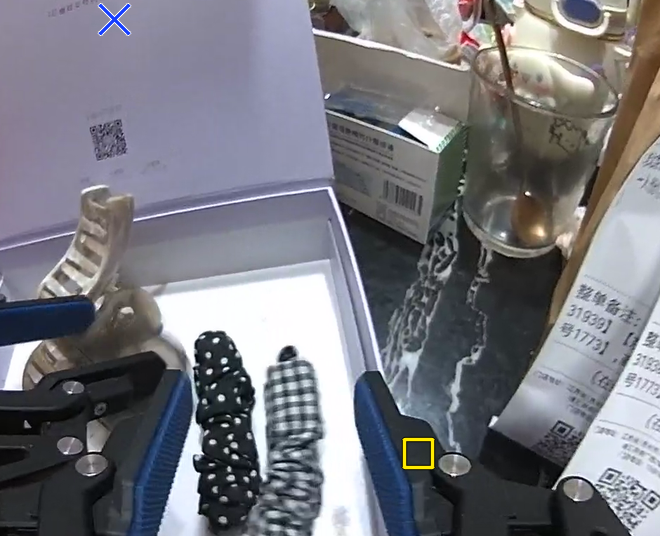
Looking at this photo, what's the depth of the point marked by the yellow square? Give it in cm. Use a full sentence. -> In this image, the depth of the point marked by the yellow square is roughly 8.4 centimeters.
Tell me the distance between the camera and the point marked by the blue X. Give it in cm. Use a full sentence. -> The point marked by the blue X sits 17.0 centimeters from the camera.
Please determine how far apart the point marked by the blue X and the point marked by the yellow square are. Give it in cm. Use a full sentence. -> The direct distance between the point marked by the blue X and the point marked by the yellow square works out to 22.2 centimeters.
